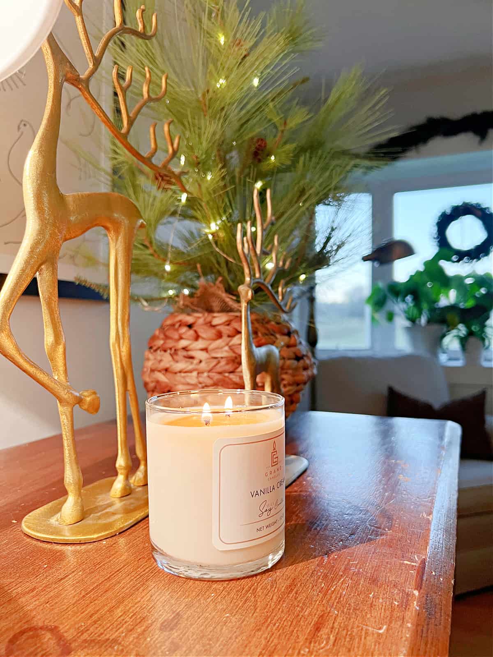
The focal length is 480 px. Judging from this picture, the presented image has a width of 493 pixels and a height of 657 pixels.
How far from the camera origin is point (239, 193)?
597 mm

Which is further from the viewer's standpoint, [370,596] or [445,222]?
[445,222]

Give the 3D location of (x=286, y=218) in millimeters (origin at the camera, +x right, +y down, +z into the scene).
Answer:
(50, -138, 604)

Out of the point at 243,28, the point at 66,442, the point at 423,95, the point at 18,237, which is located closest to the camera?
the point at 66,442

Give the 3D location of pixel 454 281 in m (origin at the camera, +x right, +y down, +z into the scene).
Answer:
(0.63, -0.14, 1.45)

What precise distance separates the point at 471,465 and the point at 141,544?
1.28m

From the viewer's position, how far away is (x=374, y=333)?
60.1 inches

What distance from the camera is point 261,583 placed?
27cm

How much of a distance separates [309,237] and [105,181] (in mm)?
312

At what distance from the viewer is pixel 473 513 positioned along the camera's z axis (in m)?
1.21

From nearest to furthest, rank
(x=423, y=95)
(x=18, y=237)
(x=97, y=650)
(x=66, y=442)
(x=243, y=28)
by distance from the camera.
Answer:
(x=97, y=650) < (x=66, y=442) < (x=243, y=28) < (x=18, y=237) < (x=423, y=95)

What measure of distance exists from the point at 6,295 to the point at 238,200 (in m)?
0.34

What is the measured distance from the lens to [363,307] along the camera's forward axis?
1.53 meters

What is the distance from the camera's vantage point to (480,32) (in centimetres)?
133

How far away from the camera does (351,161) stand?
25.4 inches

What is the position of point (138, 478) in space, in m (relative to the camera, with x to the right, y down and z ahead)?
(-0.09, 0.13, 0.41)

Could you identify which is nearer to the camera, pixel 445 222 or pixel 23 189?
pixel 23 189

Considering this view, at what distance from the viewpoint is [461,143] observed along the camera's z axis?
56.5 inches

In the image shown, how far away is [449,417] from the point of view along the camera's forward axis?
4.74 ft

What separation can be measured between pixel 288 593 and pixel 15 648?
13 cm

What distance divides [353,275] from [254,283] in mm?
1143

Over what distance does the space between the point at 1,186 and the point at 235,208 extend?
0.29 m

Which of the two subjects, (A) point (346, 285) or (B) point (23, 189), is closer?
(B) point (23, 189)
